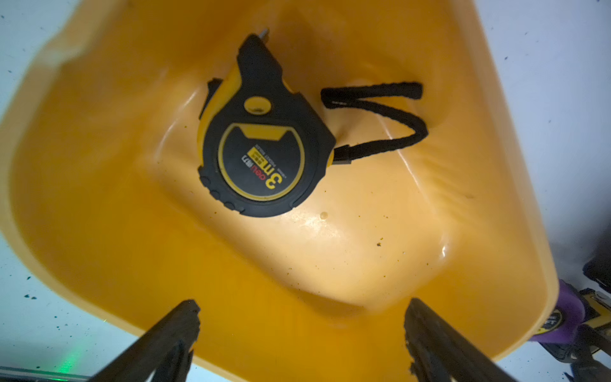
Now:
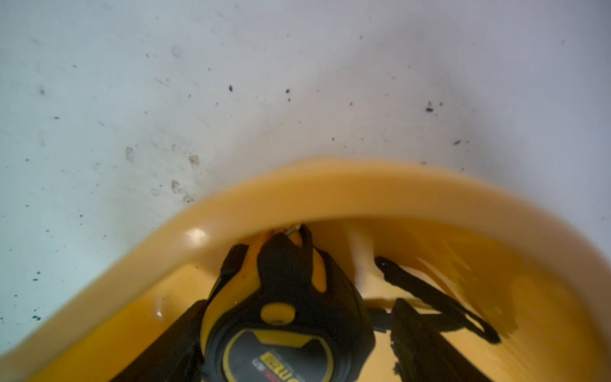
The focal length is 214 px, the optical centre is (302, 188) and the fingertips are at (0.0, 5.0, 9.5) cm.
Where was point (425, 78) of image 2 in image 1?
out of view
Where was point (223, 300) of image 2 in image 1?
[213, 108]
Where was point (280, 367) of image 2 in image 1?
[264, 161]
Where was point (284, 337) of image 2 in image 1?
[265, 130]
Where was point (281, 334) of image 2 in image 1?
[262, 128]
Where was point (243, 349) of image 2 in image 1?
[233, 146]
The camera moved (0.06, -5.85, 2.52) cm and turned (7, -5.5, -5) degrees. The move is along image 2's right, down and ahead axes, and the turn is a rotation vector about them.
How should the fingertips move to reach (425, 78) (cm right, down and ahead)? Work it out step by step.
Match in image 1: out of view, so can't triangulate
Depth: about 8.3 cm
Right of the camera: about 4.8 cm
Down from the camera: about -4.0 cm
From the fingertips = (right, down, depth) - fingertips = (4.8, -4.0, 8.3) - (0.0, 5.0, 9.5) = (4.8, -9.0, -1.2) cm
Would the fingertips close on that exact spot? no
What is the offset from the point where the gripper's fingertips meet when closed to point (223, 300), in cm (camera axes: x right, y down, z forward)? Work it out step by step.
Match in image 1: (213, 108)
Lens distortion: small, but non-square pixels can throw off triangulation
Depth: about 7.9 cm
Right of the camera: about -2.9 cm
Down from the camera: about 3.9 cm
From the fingertips = (right, down, depth) - fingertips = (-2.9, 3.9, 7.9) - (0.0, 5.0, 9.5) = (-2.9, -1.1, -1.6) cm
Would the fingertips close on that exact spot? maybe
